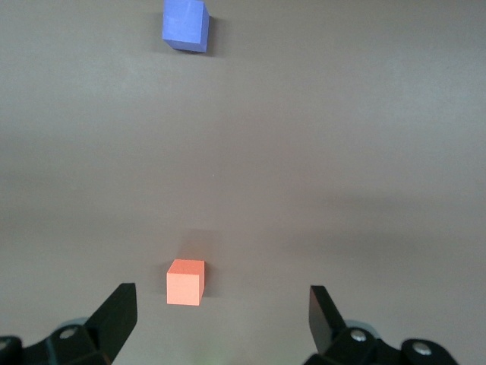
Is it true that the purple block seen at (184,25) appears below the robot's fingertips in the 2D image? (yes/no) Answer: No.
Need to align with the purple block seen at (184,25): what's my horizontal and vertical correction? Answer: Translate 7.8 cm to the left and 26.5 cm up.
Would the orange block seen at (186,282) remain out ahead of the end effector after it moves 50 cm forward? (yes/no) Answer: no
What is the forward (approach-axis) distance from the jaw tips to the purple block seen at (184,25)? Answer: Approx. 31.1 cm.
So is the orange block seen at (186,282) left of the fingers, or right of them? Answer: Left for the orange block seen at (186,282).
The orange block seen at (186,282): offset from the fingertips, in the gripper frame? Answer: The fingertips will meet the orange block seen at (186,282) after a gripper-frame move of 9.2 cm to the left, 16.1 cm down and 35.3 cm forward.
